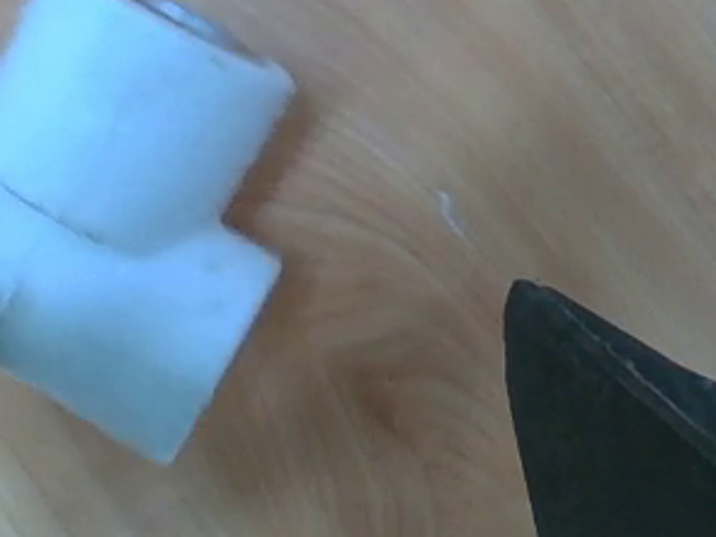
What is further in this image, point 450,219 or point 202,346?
point 450,219

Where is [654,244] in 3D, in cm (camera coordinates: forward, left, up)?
(16.9, -4.6, 0.4)

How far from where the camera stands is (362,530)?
0.17 metres

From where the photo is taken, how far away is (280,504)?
17.2 centimetres

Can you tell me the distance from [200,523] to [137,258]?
0.06m

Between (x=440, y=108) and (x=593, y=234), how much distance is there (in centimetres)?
3.1

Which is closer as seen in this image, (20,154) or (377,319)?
(20,154)

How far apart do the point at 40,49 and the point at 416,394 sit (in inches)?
3.17

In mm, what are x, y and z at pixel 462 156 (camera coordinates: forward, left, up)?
(166, -16, 18)

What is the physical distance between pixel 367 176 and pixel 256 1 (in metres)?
0.03

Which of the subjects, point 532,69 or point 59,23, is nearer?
point 59,23

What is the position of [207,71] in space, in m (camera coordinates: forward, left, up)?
(0.131, 0.019, 0.025)

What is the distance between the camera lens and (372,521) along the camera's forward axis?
17.3 centimetres

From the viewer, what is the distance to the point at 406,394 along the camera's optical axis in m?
0.17

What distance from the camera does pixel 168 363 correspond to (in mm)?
139

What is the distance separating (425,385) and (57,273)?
2.52 inches

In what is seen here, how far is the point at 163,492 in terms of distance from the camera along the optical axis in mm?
172

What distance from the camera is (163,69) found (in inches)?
5.08

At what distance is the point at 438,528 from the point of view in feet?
0.57

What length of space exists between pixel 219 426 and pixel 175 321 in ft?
0.12

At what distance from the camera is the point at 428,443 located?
172 mm
